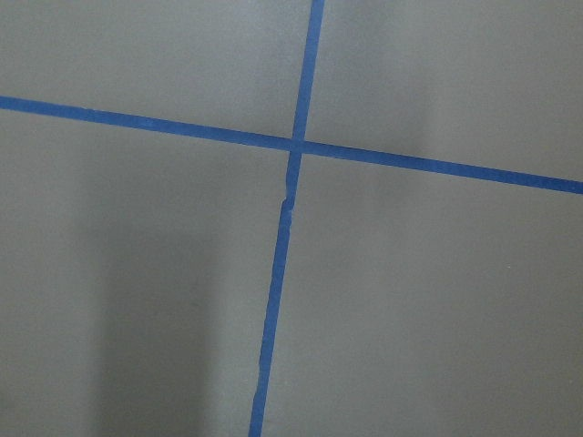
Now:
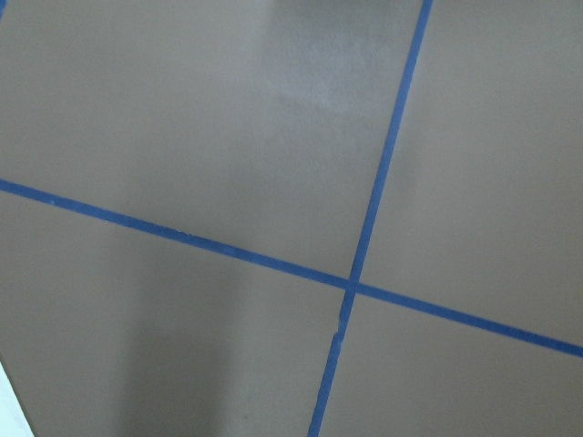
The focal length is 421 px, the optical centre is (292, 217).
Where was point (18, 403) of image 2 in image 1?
out of view
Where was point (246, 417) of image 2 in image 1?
[196, 304]
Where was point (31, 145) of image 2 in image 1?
out of view
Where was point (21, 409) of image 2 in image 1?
out of view
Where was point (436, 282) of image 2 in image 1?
[395, 128]
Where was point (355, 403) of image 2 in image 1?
[316, 274]
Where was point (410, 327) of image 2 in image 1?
[369, 183]
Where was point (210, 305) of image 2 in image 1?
[136, 188]
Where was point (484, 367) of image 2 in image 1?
[458, 216]
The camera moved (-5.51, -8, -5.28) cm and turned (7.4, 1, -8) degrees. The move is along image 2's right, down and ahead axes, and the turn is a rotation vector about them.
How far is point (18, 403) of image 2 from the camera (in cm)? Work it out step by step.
Match in image 1: out of view, so can't triangulate
Depth by eye ≈ 37.5 cm
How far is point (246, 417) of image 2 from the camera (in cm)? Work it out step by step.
Match in image 1: (196, 304)
Lens distortion: small
Without the rotation = (196, 304) rotated by (-7.4, -1, 8) degrees = (169, 347)
Shift in x = 169 - 246 = -77 px
Pixels from centre = 169 - 292 = -123 px
Depth = (focal length · move right - pixels from centre · move ahead) / shift = (421 · (-5.51) - (-123) · (-5.28)) / (-77) = (-2319.71 - 649.44) / (-77) = -2969.15 / (-77) = 38.6 cm
